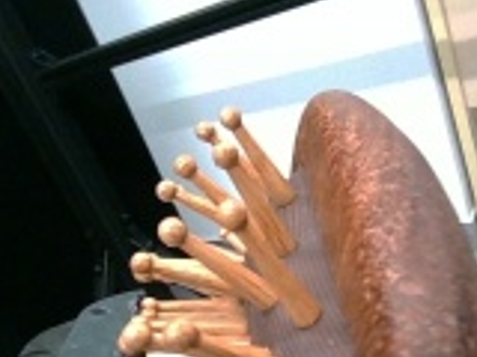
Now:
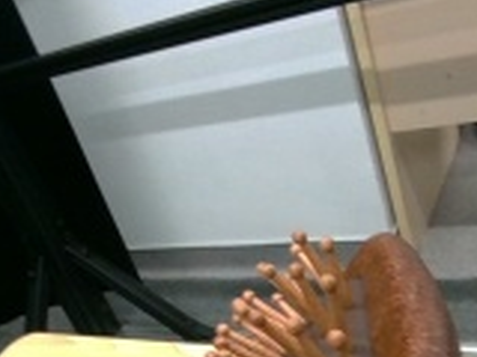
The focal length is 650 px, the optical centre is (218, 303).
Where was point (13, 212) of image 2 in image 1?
[78, 207]
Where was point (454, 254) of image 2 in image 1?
out of view
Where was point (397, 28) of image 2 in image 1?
out of view
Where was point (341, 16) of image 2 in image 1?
out of view
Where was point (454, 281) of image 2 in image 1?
out of view
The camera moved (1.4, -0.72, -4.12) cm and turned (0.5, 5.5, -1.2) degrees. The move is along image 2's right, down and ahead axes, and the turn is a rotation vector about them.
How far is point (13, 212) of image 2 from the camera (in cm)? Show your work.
Same point in image 1: (78, 207)
Lens distortion: small
With the camera's turn undone = (78, 207) rotated by (-0.5, -5.5, 1.2) degrees = (13, 207)
Disparity in y = 207 − 212 = -5 px, too small to triangulate
Depth ≈ 146.3 cm
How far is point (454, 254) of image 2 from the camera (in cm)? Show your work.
Same point in image 1: out of view, so can't triangulate
Depth ≈ 149.1 cm
